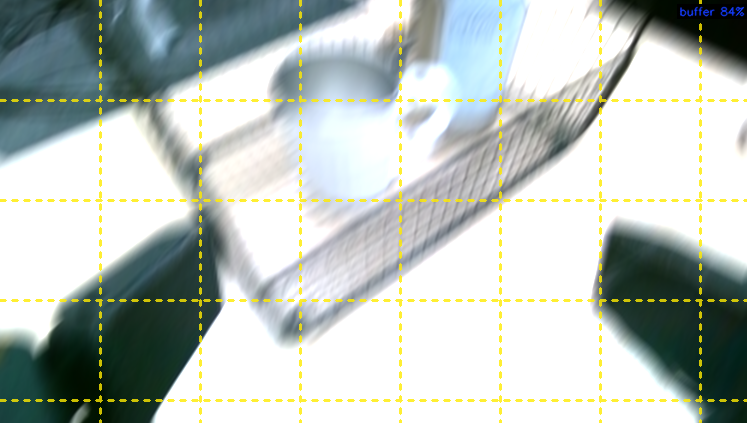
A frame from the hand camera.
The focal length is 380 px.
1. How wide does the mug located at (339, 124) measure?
Maybe 11.5cm.
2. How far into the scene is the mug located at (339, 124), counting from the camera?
Its depth is about 23.8cm.
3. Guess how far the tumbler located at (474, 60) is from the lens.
Close to 28.5cm.
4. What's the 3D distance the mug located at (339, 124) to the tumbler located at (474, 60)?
Around 12.2cm.
